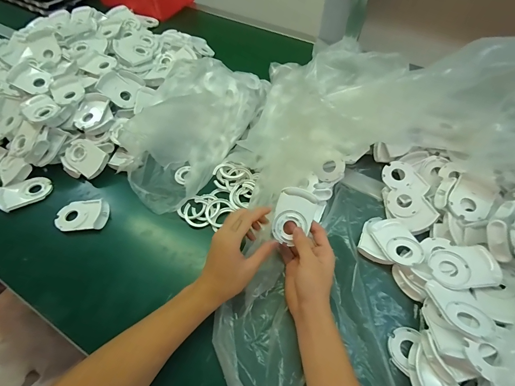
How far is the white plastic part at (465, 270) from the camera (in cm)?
38.7
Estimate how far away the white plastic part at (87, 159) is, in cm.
52.9
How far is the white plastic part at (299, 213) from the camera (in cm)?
41.5
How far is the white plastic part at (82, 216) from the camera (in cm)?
48.0
